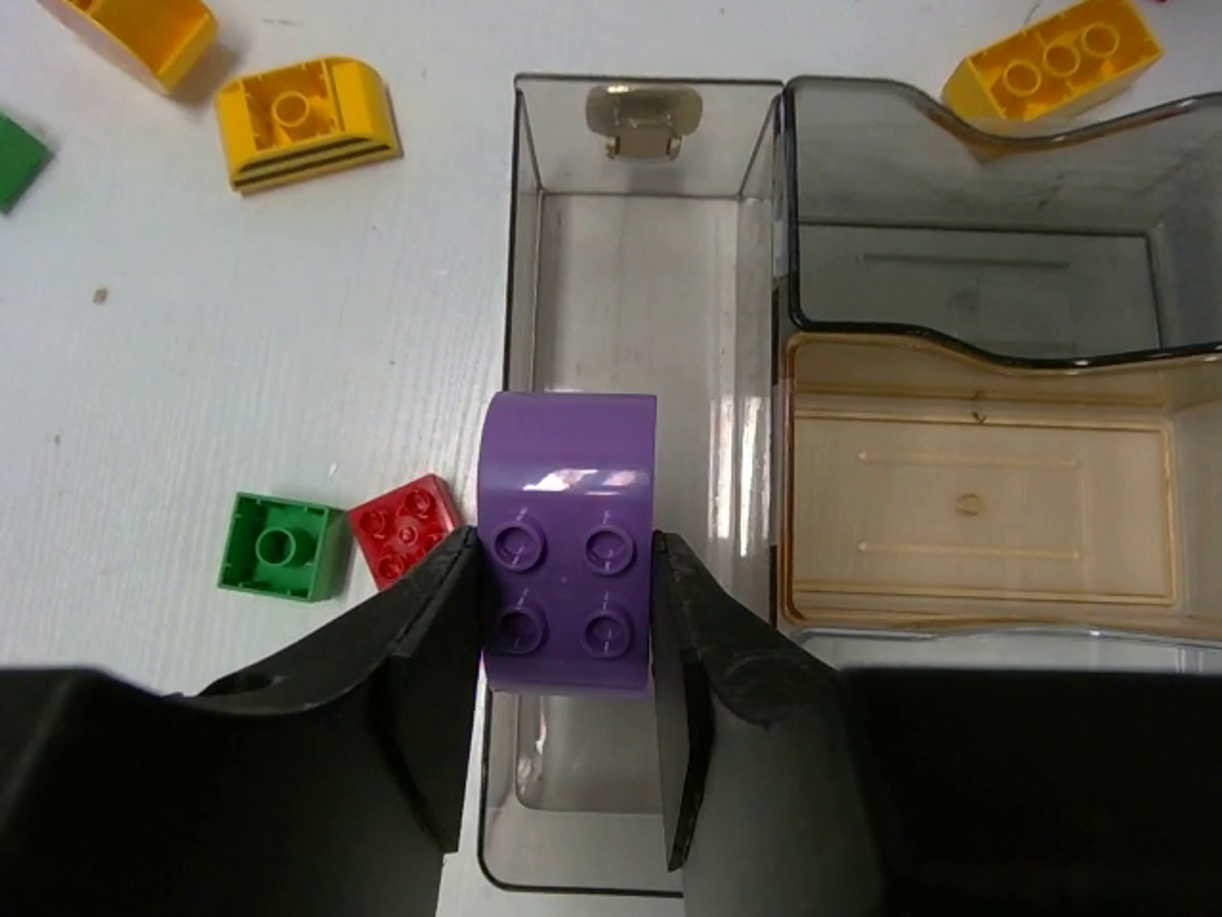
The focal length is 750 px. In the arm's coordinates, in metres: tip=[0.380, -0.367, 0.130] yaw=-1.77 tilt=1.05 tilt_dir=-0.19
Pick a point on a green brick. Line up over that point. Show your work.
Green brick: at (287, 545)
Where the gripper would land: (569, 550)
Error right in the picture ≈ -0.102 m
Error up in the picture ≈ 0.006 m
Picture right, in the arm's axes = (cos(yaw), sin(yaw)) = (cos(-1.77), sin(-1.77)) = (-0.198, -0.980)
Picture up, in the arm's axes = (-sin(yaw), cos(yaw)) = (0.980, -0.198)
Move = error right × picture right + error up × picture up = -0.102 × (-0.198, -0.980) + 0.006 × (0.980, -0.198) = (0.026, 0.099) m
Goal = tip + move = (0.380, -0.367) + (0.026, 0.099) = (0.406, -0.268) m
Distance to move = √(0.026² + 0.099²) = 0.102 m
Lined up before the move (within 0.02 m)? 0.102 ≥ 0.02, so no
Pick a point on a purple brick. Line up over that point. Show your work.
Purple brick: at (566, 459)
Where the gripper would land: (569, 550)
Error right in the picture ≈ 0.001 m
Error up in the picture ≈ 0.015 m
Picture right, in the arm's axes = (cos(yaw), sin(yaw)) = (cos(-1.77), sin(-1.77)) = (-0.198, -0.980)
Picture up, in the arm's axes = (-sin(yaw), cos(yaw)) = (0.980, -0.198)
Move = error right × picture right + error up × picture up = 0.001 × (-0.198, -0.980) + 0.015 × (0.980, -0.198) = (0.015, -0.004) m
Goal = tip + move = (0.380, -0.367) + (0.015, -0.004) = (0.395, -0.371) m
Distance to move = √(0.015² + (-0.004)²) = 0.016 m
Lined up before the move (within 0.02 m)? 0.016 < 0.02, so yes
